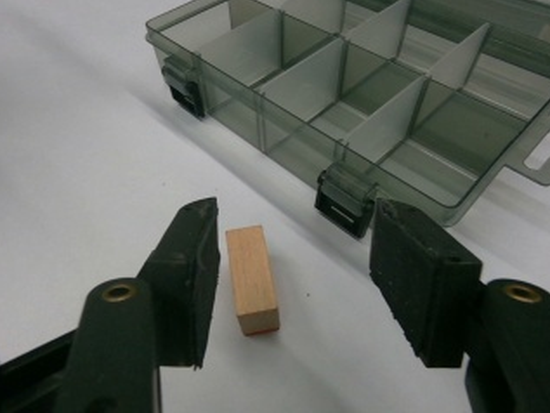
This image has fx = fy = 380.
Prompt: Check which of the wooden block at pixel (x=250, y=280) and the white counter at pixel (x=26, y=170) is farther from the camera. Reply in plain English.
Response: For the wooden block at pixel (x=250, y=280) versus the white counter at pixel (x=26, y=170), the deeper object is the white counter.

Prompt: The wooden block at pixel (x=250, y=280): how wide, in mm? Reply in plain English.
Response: The wooden block at pixel (x=250, y=280) has a width of 16 millimeters.

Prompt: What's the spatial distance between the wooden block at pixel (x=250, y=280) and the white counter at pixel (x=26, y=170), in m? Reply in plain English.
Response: The wooden block at pixel (x=250, y=280) and the white counter at pixel (x=26, y=170) are 0.152 meters apart.

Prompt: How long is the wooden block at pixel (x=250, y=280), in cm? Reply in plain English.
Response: The estimated length of the wooden block at pixel (x=250, y=280) is 3.9 centimeters.

